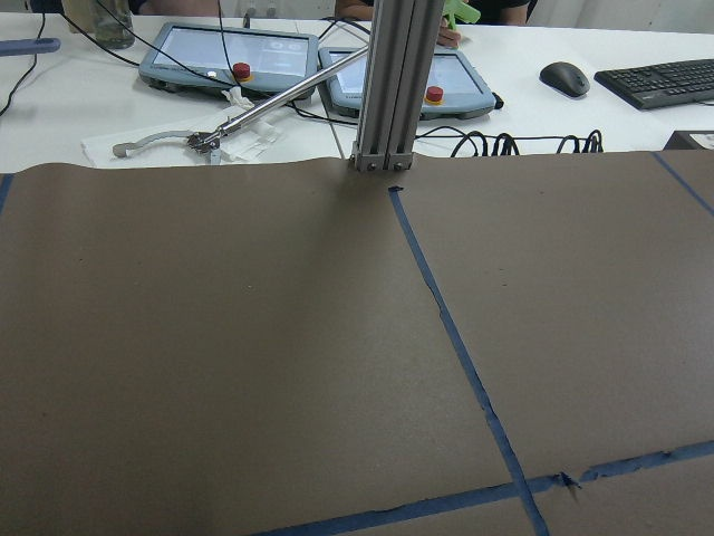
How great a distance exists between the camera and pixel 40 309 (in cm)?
42.5

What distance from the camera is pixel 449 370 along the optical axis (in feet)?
1.416

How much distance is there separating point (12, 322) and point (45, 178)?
18.8cm

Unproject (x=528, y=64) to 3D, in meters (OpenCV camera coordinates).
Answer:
(0.372, -0.450, 1.130)

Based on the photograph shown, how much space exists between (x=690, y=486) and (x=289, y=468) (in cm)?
29.7

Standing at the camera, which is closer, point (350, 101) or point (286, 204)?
point (286, 204)

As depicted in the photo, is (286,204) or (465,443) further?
(286,204)

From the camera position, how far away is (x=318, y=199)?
0.564 meters

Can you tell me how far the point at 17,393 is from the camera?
1.224 feet

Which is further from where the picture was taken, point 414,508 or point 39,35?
point 39,35

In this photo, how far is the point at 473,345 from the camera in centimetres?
45.2

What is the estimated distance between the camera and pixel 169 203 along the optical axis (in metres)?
0.531

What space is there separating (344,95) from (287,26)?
33.5 centimetres

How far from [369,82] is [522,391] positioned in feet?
1.086

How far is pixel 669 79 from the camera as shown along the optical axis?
1.112 m

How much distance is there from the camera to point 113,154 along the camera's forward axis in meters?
0.738

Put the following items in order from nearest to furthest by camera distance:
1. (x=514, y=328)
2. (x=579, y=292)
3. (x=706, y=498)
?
1. (x=706, y=498)
2. (x=514, y=328)
3. (x=579, y=292)

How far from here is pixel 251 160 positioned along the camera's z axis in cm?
76.4

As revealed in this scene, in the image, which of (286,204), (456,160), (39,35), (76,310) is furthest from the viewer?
(39,35)

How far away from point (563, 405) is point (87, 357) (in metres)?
0.378

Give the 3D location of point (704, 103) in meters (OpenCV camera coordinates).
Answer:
(0.738, -0.357, 1.098)

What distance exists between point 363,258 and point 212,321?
157 mm

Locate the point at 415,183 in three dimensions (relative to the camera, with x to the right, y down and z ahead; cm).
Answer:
(6.8, -10.2, 60.6)
